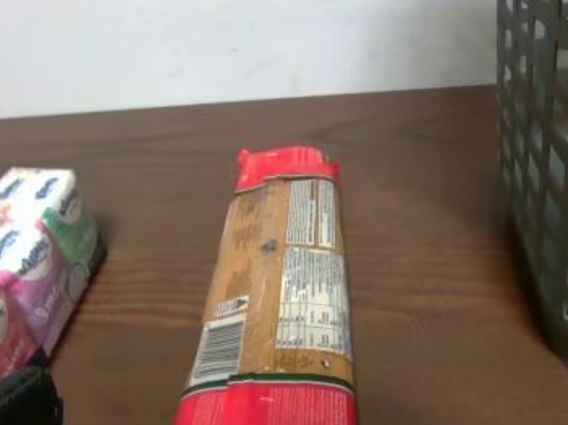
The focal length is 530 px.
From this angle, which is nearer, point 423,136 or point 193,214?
point 193,214

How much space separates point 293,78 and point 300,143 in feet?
0.39

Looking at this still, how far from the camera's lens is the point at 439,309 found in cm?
32.7

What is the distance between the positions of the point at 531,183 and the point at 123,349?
0.26 m

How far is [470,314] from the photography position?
320 mm

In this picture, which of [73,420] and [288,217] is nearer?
[73,420]

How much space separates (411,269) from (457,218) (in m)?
0.07

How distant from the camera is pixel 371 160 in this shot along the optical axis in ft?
1.60

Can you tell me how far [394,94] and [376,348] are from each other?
1.225 feet

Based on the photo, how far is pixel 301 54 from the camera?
23.52 inches

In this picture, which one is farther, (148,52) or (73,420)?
(148,52)

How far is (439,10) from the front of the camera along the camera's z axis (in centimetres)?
55.5

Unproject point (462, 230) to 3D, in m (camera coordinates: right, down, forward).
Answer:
(0.134, 0.013, 0.388)

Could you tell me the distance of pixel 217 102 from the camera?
640mm

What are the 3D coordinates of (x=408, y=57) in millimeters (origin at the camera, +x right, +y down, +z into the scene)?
(141, -176, 588)

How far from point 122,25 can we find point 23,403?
0.58m

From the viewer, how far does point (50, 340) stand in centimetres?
32.7

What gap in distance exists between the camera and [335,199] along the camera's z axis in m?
0.39

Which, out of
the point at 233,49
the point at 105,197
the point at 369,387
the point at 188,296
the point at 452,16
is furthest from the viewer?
the point at 233,49

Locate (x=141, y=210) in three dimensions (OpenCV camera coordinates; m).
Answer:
(-0.122, -0.001, 0.460)

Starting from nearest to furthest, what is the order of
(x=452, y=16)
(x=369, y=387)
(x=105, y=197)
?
(x=369, y=387) < (x=105, y=197) < (x=452, y=16)

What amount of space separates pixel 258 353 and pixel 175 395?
0.201ft

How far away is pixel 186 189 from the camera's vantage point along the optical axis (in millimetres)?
482
